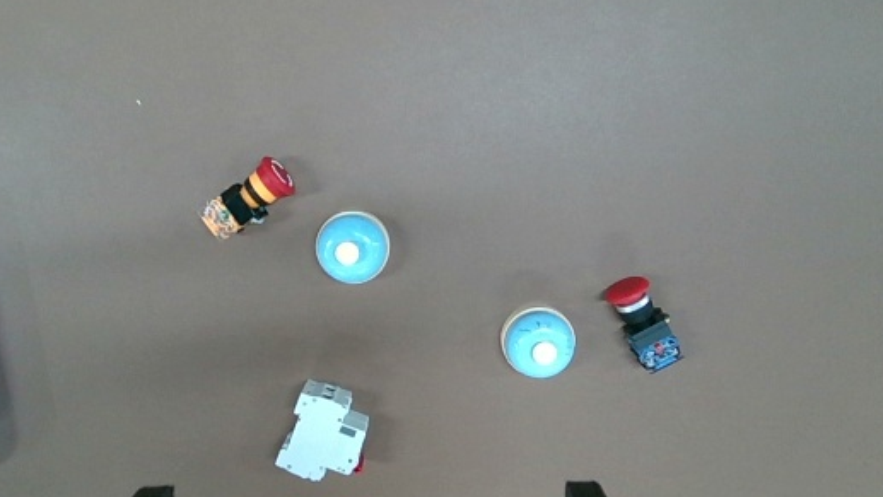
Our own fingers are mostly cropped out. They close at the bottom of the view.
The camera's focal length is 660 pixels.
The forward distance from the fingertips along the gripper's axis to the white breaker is 399mm.
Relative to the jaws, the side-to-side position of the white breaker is 64mm left.
